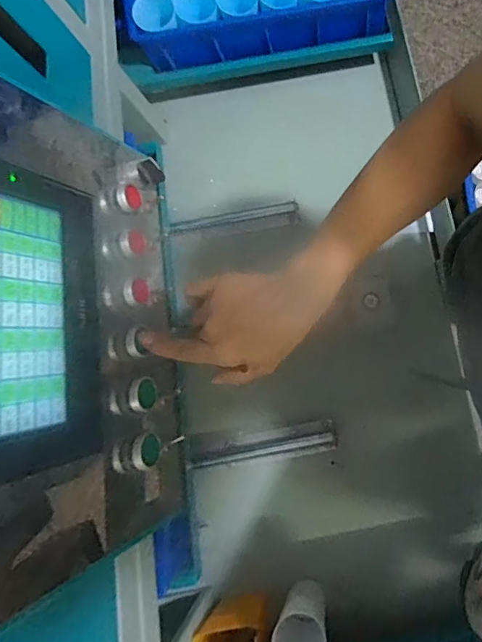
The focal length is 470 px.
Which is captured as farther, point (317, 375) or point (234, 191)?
point (234, 191)

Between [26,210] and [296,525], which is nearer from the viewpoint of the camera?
[26,210]

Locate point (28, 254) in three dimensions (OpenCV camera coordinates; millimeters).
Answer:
(-140, -54, 361)

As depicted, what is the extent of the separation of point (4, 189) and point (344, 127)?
0.589 meters

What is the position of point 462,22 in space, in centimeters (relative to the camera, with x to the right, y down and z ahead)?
(67.6, -91.9, 117.8)

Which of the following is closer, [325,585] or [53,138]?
[53,138]

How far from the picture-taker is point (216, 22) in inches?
25.61

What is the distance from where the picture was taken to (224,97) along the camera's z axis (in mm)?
766

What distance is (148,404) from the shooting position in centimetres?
43.8

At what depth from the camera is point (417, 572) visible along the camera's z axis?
68.7 cm

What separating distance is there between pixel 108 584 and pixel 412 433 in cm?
42.2

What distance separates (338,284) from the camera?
37.2cm

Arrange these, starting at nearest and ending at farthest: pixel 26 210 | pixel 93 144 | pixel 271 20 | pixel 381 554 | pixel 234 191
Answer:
pixel 26 210, pixel 93 144, pixel 271 20, pixel 381 554, pixel 234 191

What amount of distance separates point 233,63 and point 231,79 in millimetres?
33

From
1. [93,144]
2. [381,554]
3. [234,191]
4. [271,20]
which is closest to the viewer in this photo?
[93,144]

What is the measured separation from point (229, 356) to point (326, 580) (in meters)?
0.473

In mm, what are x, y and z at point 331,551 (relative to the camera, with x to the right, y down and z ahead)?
(143, 312, 724)

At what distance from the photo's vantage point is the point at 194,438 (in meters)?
0.758

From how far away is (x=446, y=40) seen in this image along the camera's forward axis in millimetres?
1195

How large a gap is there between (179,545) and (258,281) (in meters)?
0.439

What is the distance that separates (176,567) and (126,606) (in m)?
0.158

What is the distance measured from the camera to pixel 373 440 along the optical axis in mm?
722

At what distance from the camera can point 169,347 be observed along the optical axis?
1.451 ft
